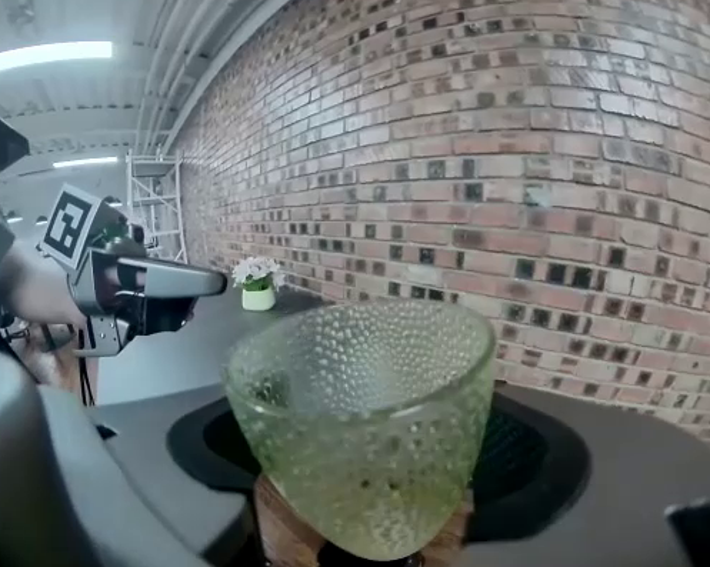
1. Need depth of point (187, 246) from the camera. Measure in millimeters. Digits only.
2272
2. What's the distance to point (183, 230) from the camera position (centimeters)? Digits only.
223.5
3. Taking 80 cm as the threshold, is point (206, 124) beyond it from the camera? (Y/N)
Y.
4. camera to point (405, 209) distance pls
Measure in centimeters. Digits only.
59.4
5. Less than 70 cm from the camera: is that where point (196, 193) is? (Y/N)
N.
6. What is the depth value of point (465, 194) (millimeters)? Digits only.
484
